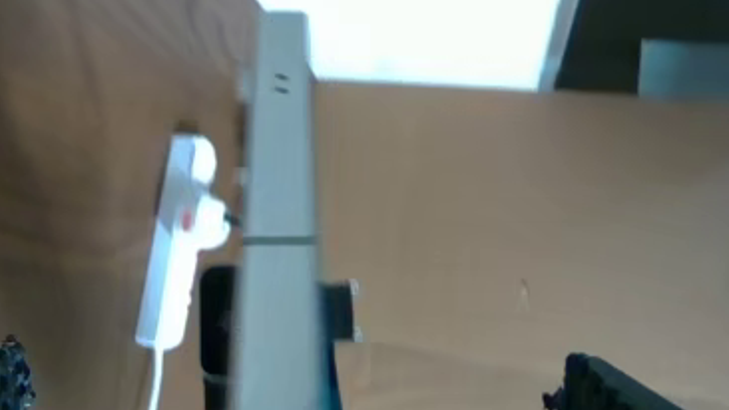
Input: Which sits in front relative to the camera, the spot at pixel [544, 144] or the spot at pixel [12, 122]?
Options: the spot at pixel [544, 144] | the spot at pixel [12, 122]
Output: the spot at pixel [12, 122]
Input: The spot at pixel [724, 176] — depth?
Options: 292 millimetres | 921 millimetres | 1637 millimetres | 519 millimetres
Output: 921 millimetres
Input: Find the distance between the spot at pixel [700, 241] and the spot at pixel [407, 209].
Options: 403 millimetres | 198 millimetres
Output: 403 millimetres
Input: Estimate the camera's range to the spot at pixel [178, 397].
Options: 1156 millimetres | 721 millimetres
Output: 721 millimetres
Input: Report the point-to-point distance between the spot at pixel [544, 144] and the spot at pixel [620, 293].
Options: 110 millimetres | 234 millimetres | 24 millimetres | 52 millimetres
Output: 234 millimetres
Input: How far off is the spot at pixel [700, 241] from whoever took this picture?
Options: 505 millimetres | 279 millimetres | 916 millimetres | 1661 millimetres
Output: 916 millimetres
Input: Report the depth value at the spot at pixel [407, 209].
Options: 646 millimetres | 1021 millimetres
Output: 1021 millimetres
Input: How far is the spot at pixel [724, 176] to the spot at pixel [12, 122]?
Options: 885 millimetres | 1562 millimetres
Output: 885 millimetres
